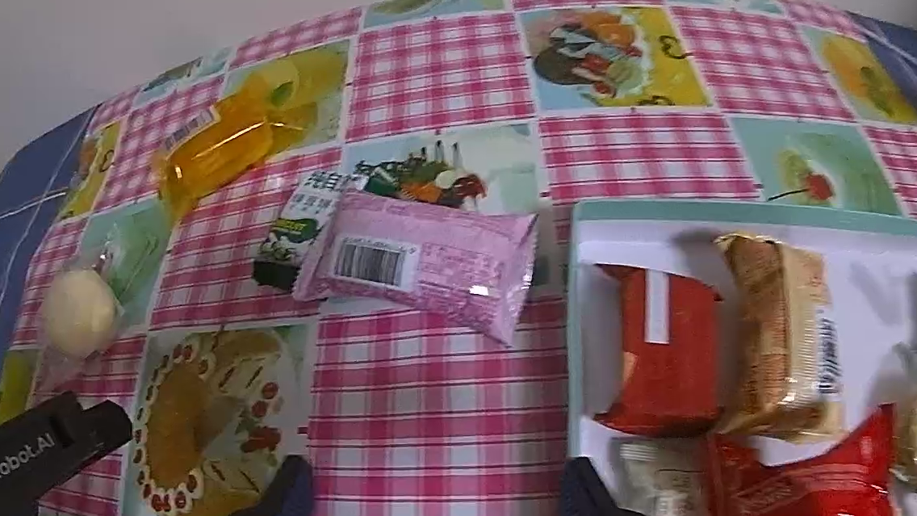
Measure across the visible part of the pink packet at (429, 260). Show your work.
Real span: about 10.2 cm
Endpoints: (319, 237), (530, 281)
Span in pixels = sqrt((530 - 319)^2 + (281 - 237)^2) = 216 px
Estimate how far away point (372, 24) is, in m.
0.349
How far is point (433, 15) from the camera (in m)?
0.339
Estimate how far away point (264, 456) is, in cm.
23.0
